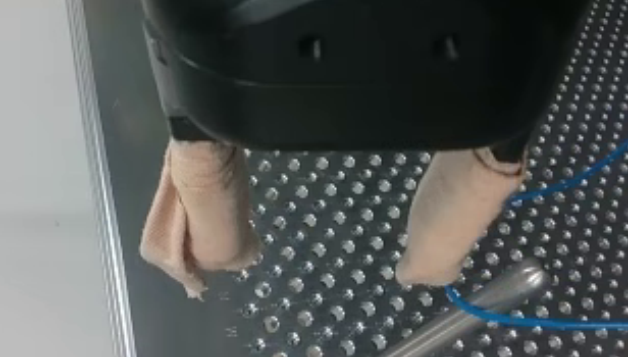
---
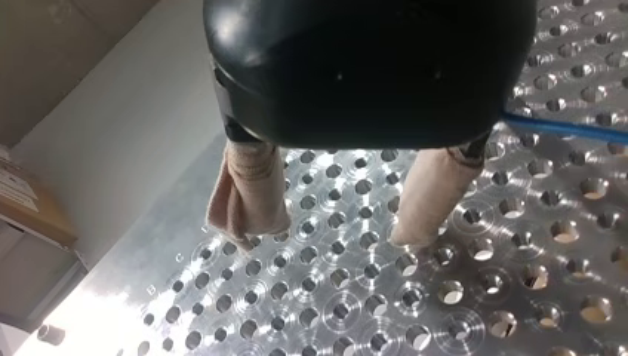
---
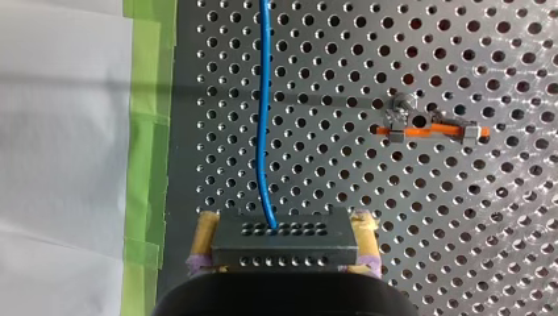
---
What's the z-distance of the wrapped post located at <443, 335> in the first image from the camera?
Approx. 10.1 inches.
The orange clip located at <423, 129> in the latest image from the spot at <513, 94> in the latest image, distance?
Approx. 7.0 inches.
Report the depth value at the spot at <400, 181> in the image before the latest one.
Approx. 7.9 inches.
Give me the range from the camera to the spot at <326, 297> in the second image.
Approx. 7.3 inches.
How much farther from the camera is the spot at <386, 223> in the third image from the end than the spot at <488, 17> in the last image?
4.4 inches.
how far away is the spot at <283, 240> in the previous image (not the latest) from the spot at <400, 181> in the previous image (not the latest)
Approx. 2.4 inches.
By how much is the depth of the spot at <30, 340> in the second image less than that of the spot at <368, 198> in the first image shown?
6.2 inches.
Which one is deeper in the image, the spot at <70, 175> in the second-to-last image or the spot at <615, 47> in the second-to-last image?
The spot at <70, 175> in the second-to-last image.
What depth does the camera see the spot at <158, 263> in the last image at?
Approx. 15.5 inches.
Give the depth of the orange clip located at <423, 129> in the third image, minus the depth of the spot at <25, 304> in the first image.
-5.5 inches.
